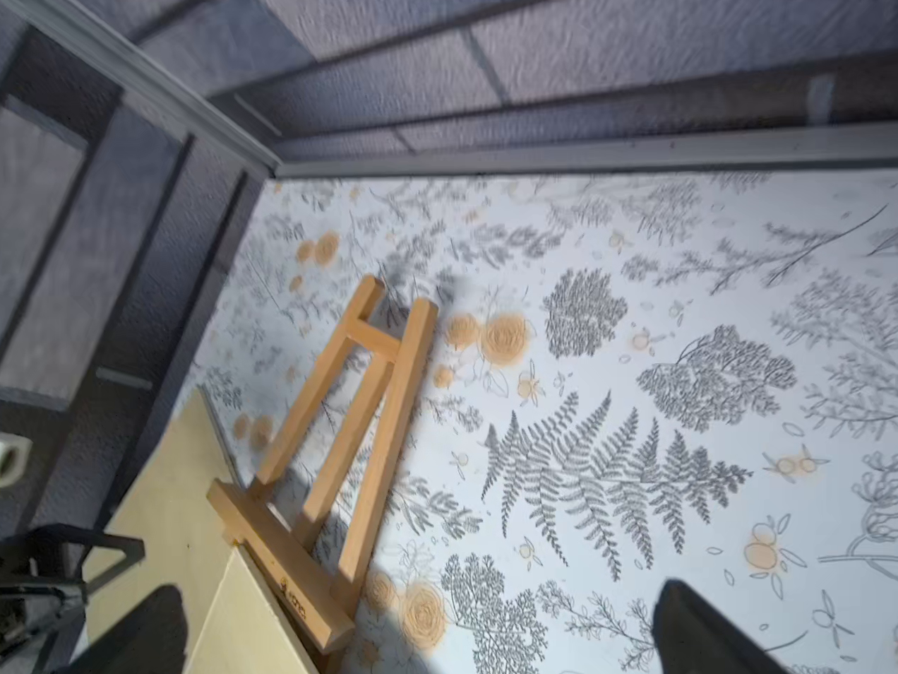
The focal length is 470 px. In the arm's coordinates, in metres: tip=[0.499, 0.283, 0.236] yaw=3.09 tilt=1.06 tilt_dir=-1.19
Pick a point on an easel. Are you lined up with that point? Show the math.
Easel: pixel (317, 595)
Where the gripper would land if lowered vertically: (659, 597)
Gap right in the picture: about -0.228 m
Gap up in the picture: about -0.004 m
Picture right, in the arm's axes = (cos(yaw), sin(yaw)) = (cos(3.09), sin(3.09)) = (-0.999, 0.052)
Picture up, in the arm's axes = (-sin(yaw), cos(yaw)) = (-0.052, -0.999)
Move = gap right * picture right + gap up * picture up = -0.228 * (-0.999, 0.052) + (-0.004) * (-0.052, -0.999) = (0.228, -0.008) m
New position = tip + move = (0.499, 0.283) + (0.228, -0.008) = (0.727, 0.275) m
Length of the move = sqrt(0.228^2 + (-0.008)^2) = 0.228 m
Lined up (within 0.02 m)? 0.228 >= 0.02, so no
